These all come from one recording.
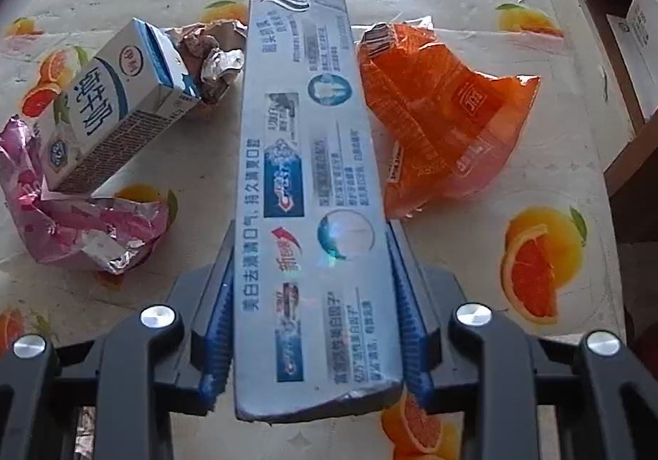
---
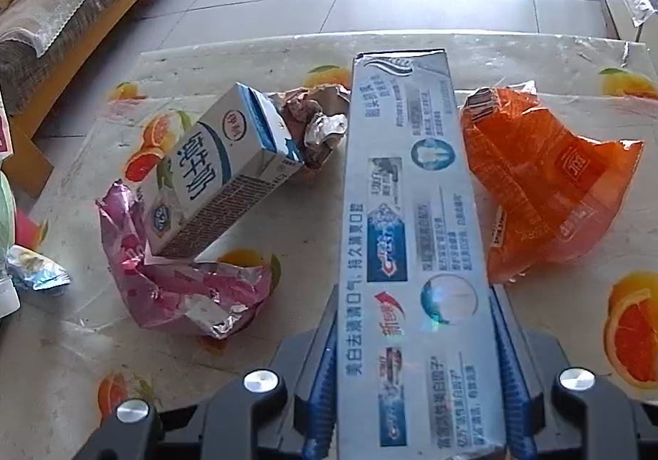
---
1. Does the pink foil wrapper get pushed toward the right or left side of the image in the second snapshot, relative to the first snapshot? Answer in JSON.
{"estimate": "right"}
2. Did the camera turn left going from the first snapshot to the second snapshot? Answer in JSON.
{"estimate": "yes"}
